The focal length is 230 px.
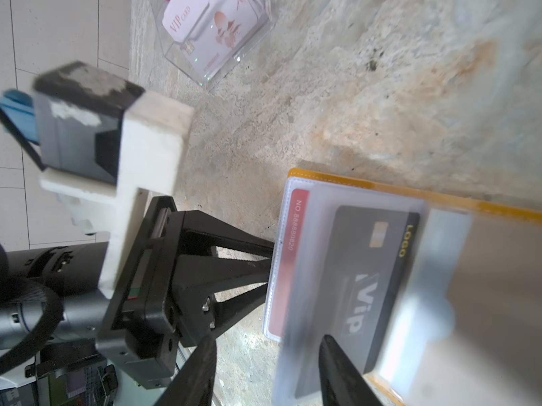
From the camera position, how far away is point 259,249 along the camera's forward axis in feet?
0.496

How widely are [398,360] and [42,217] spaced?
69.3cm

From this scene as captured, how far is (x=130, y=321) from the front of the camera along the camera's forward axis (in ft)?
0.326

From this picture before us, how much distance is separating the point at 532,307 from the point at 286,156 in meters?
0.143

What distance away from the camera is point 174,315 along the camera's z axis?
11.3cm

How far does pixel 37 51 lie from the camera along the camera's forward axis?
43.3cm

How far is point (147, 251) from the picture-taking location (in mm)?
127

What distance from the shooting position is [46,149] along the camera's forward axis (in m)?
0.077

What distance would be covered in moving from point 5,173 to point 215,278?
0.600 m

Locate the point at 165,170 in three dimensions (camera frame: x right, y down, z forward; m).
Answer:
(-0.040, -0.011, 0.086)

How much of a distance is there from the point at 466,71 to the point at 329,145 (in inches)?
2.71

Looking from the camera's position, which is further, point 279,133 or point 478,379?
point 279,133

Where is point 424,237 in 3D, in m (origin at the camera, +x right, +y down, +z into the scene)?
(0.072, 0.016, 0.109)

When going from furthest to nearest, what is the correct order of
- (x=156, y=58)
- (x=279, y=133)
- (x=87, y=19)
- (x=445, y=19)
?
(x=87, y=19) → (x=156, y=58) → (x=279, y=133) → (x=445, y=19)

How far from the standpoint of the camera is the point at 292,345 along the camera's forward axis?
9.3 centimetres

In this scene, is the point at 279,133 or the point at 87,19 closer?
the point at 279,133

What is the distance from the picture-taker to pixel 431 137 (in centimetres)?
11.4
